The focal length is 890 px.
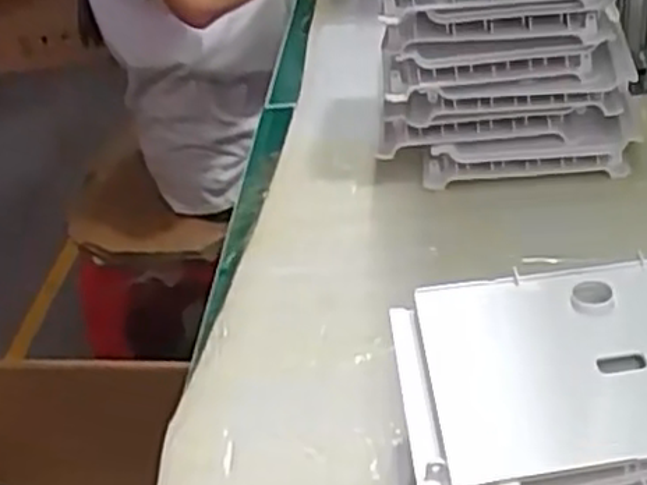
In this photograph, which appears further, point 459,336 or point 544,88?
point 544,88

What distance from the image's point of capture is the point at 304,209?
2.675 feet

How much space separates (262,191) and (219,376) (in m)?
0.253

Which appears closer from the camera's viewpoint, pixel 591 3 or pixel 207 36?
pixel 591 3

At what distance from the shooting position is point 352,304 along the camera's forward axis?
672 millimetres

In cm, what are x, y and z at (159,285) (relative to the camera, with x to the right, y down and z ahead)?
(-22.5, 6.1, 134.6)

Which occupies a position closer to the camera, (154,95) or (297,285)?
(297,285)

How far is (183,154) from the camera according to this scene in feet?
4.392

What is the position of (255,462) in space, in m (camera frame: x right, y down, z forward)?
(-0.040, 0.138, 0.578)

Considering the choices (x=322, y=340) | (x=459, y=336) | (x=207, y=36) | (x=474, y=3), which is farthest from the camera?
(x=207, y=36)

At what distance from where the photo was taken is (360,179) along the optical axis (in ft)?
2.766

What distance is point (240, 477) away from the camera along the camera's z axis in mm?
574

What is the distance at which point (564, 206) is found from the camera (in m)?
0.772

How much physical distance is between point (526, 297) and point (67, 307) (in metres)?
1.717

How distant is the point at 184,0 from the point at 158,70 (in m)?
0.228

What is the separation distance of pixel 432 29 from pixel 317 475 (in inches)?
15.12

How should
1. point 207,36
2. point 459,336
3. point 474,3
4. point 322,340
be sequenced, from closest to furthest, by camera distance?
point 459,336
point 322,340
point 474,3
point 207,36

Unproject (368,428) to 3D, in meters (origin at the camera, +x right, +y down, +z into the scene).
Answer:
(0.030, 0.120, 0.578)

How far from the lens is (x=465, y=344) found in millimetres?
425

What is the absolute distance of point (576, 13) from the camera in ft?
2.349

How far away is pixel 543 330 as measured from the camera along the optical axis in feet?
1.335

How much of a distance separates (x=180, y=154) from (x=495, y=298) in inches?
38.32

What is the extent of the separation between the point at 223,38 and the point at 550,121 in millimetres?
566
